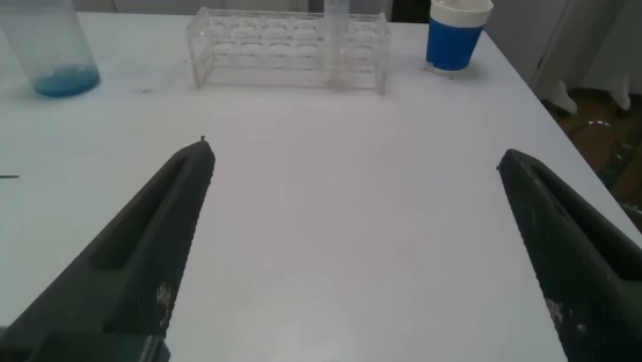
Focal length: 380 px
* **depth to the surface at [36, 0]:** 41.7 cm
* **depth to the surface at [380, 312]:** 26.2 cm
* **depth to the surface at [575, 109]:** 166.8 cm
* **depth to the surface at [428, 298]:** 27.0 cm
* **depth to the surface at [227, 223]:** 31.6 cm
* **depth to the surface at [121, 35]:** 58.8 cm
